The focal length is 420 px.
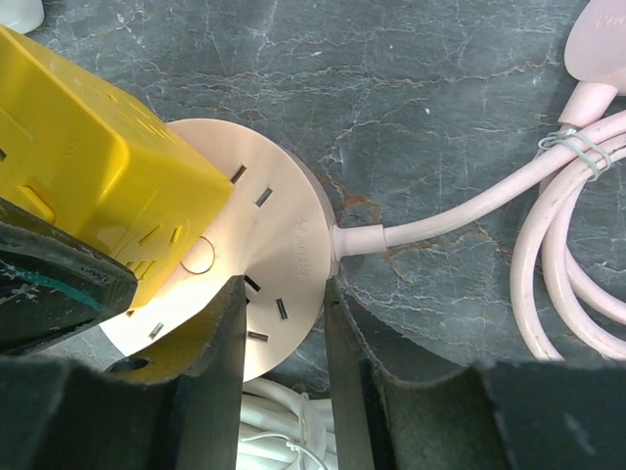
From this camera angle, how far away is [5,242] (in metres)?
0.065

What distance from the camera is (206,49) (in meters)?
0.180

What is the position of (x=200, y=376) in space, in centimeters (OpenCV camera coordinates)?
(-1.8, 2.2, 6.5)

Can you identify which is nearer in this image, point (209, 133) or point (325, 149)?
point (209, 133)

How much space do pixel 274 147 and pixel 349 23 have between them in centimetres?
6.5

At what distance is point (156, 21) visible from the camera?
0.600ft

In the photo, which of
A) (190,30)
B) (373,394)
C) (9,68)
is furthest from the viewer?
(190,30)

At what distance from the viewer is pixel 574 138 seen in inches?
5.62

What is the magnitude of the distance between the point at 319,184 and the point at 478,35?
0.082m

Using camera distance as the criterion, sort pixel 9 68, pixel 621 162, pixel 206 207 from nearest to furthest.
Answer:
pixel 9 68 → pixel 206 207 → pixel 621 162

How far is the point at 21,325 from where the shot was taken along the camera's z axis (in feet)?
0.278

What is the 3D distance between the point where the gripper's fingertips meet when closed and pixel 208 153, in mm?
55

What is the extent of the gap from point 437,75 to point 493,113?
2.6 cm

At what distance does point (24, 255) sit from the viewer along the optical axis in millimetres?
74

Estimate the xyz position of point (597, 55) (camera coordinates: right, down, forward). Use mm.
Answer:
(93, -59, 143)

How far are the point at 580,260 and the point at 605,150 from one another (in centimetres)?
4.3

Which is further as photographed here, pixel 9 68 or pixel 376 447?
pixel 9 68

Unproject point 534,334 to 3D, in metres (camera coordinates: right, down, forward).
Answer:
(0.079, 0.036, 0.155)

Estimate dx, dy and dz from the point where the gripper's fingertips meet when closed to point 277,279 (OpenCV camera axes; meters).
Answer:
(-0.003, -0.002, -0.001)

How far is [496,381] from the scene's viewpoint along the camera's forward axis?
0.035 meters

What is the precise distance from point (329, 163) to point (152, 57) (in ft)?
0.305

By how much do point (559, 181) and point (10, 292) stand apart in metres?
0.158

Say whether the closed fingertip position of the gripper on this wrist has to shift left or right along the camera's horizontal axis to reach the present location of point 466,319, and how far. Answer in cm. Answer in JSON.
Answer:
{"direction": "right", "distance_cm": 6.9}

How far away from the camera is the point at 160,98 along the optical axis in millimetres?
184

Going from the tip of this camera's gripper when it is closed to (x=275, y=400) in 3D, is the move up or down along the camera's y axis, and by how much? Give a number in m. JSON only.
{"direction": "down", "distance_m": 0.050}

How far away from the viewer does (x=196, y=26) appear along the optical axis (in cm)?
18.0
